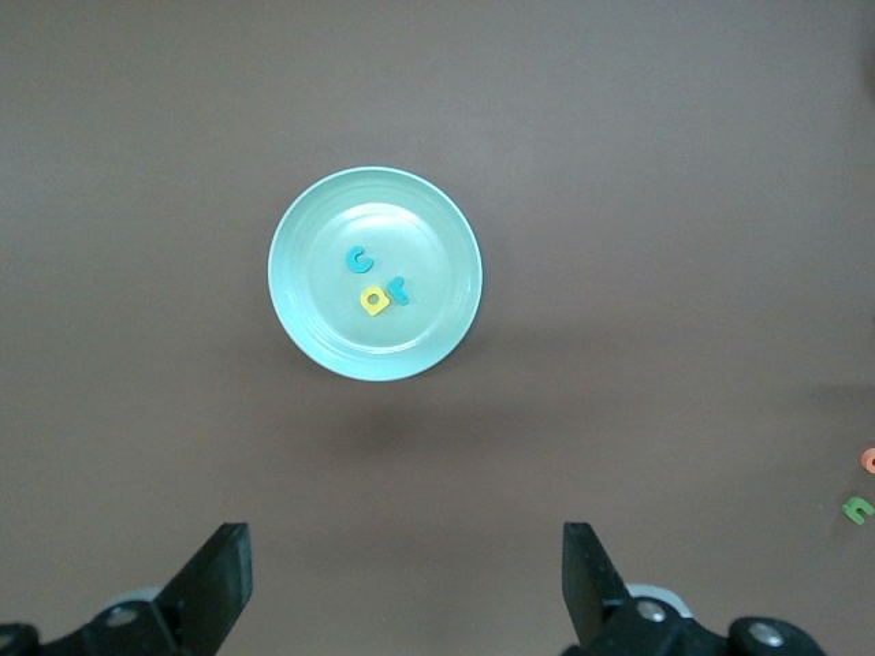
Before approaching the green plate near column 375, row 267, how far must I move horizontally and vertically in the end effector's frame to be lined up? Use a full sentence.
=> The in-plane displacement from the gripper axis to the green plate near column 375, row 267 amounts to 2.1 in to the left and 3.8 in up.
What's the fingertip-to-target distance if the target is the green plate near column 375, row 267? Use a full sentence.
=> The green plate near column 375, row 267 lies roughly 14.5 in from the fingertips.
